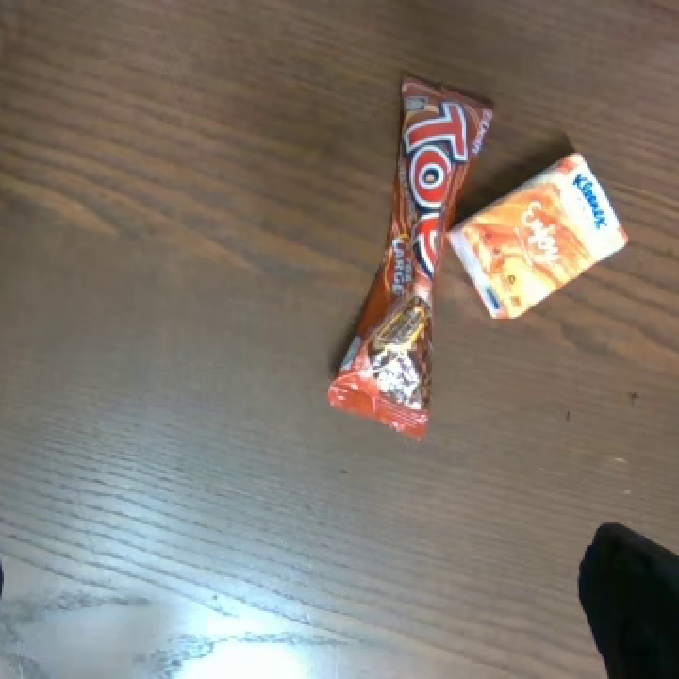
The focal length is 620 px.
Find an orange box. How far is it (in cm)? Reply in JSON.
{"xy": [529, 244], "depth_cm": 30.0}
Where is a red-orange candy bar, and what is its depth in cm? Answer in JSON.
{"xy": [381, 383], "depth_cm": 30.3}
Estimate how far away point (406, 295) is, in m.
0.305
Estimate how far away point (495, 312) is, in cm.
30.6
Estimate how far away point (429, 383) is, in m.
0.314
